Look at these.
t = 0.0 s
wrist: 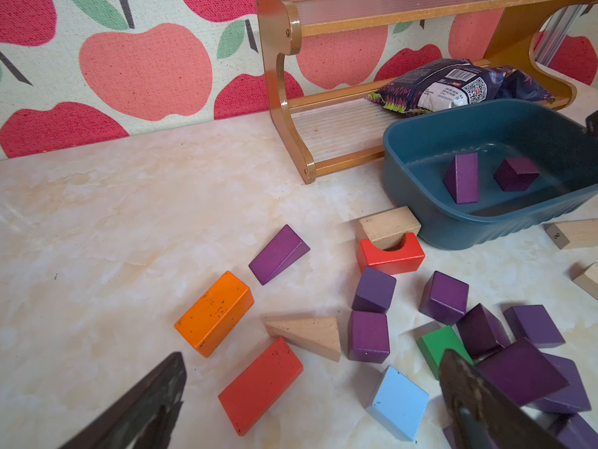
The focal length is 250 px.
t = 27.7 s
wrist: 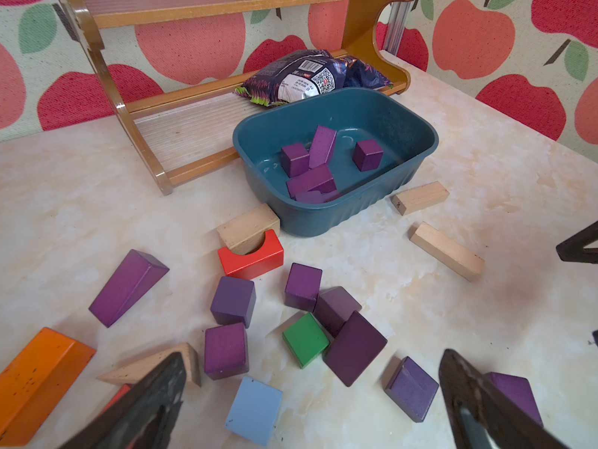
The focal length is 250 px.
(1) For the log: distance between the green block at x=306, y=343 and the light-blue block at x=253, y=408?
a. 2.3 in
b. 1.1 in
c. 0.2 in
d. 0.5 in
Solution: a
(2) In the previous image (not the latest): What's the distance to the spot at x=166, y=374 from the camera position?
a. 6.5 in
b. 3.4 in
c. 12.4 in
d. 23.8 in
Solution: b
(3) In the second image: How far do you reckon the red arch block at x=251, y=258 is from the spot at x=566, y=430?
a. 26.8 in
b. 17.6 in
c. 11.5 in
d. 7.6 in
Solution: c
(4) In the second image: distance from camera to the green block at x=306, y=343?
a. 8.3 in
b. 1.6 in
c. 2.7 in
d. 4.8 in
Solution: a
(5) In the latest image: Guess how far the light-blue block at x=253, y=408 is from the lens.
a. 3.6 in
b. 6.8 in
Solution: b
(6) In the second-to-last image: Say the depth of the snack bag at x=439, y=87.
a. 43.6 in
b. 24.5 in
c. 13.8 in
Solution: c
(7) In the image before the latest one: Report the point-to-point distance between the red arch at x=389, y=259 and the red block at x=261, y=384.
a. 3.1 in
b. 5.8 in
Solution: b
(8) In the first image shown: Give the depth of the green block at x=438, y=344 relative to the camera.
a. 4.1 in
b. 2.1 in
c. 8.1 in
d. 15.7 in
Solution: c
